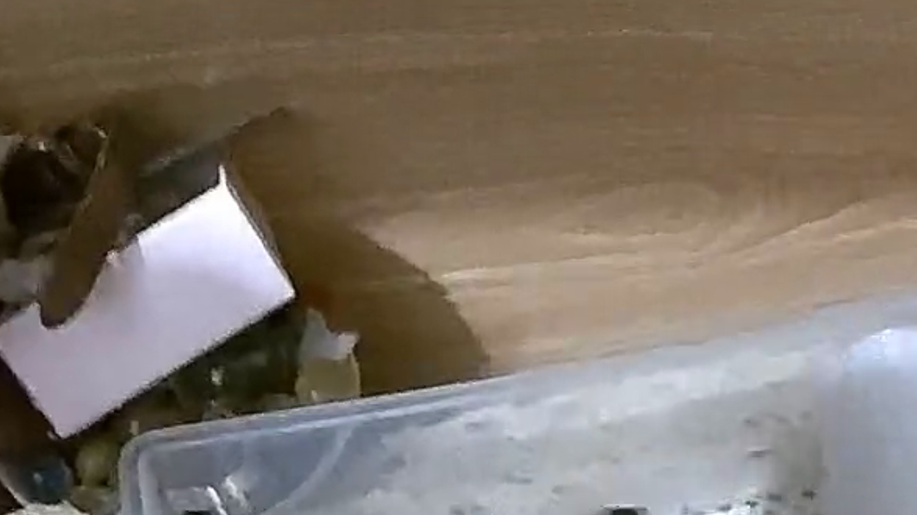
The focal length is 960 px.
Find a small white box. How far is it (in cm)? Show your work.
Position in the image: (200, 269)
Edges: (110, 257), (181, 363)
Span in the image = √((181 - 110)² + (363 - 257)²) = 128 px
True span ≈ 3.2 cm
Depth = focal length · true span / span in the image = 960 · 3.2 / 128 = 24.0 cm
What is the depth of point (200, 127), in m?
0.282
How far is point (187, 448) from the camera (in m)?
0.193
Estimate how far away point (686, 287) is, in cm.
36.5
